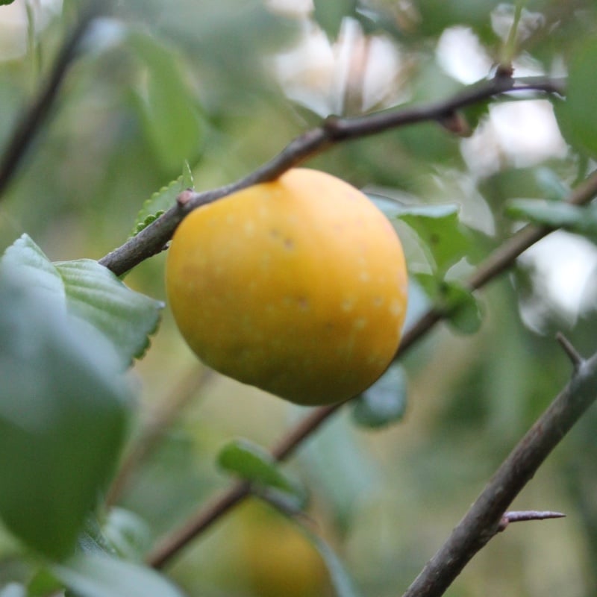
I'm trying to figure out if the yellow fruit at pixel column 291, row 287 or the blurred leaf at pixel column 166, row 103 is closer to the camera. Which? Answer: Should be the yellow fruit.
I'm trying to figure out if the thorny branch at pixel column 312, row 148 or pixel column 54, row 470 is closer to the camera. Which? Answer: Should be pixel column 54, row 470.
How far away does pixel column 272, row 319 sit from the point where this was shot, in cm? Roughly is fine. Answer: The depth is 20 cm.
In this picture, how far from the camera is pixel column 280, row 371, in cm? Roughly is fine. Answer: 21 cm or so.
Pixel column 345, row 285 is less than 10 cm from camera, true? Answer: Nope.
